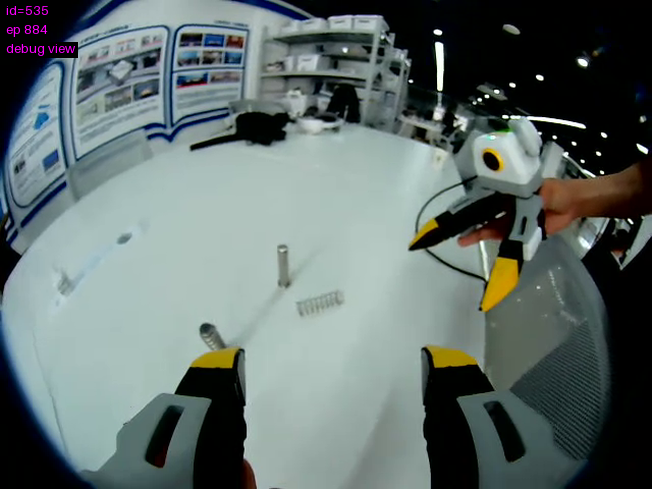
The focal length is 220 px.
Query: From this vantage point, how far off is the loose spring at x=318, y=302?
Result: 24.5 cm.
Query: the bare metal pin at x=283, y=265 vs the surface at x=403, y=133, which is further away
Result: The surface at x=403, y=133 is deeper.
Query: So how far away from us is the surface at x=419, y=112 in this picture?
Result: That's 422.7 cm.
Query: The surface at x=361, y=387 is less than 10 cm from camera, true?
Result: No.
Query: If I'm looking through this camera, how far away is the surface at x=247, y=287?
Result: 24.7 cm.
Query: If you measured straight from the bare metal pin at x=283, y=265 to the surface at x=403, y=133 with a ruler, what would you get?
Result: My estimate is 513.0 cm.
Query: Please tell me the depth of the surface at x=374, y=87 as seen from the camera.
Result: Around 207.6 cm.
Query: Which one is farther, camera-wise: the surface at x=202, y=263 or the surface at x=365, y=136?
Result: The surface at x=365, y=136, by depth.
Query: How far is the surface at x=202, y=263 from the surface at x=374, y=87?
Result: They're about 281.0 cm apart.
